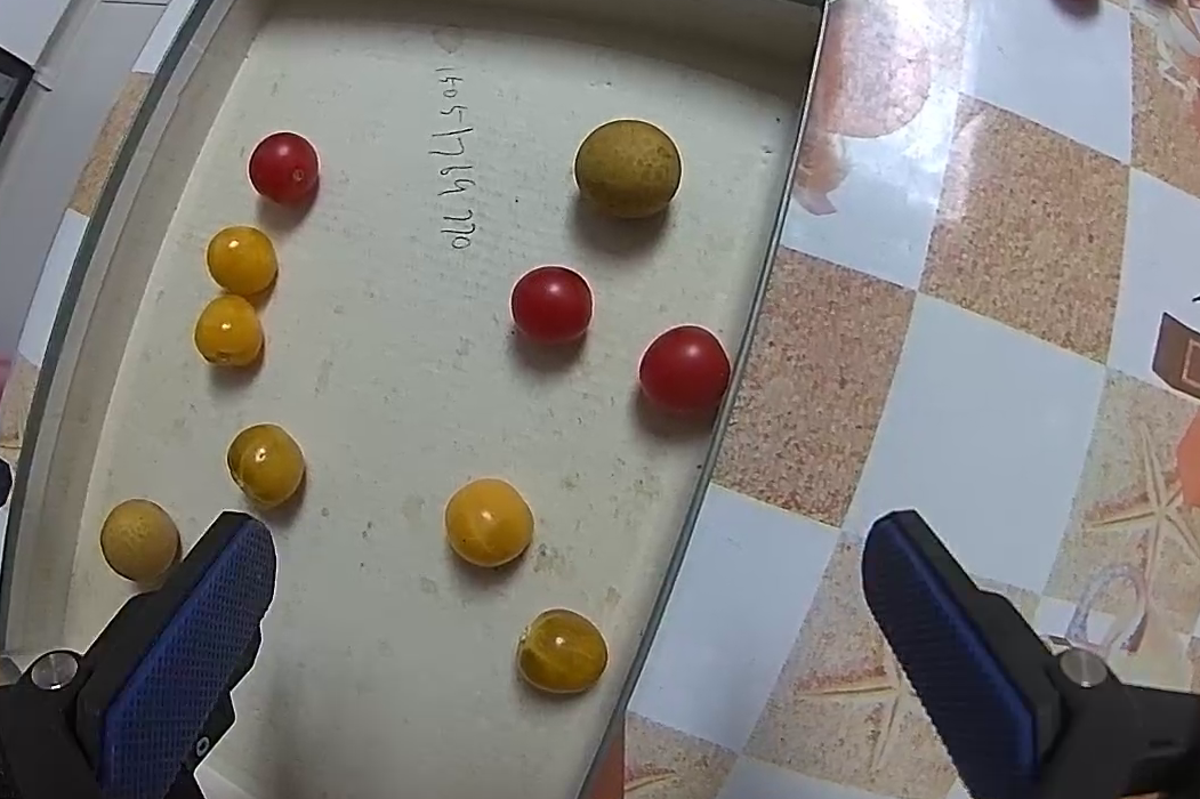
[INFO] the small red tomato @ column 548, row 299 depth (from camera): 6.8 inches
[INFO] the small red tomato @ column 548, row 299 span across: 0.8 inches
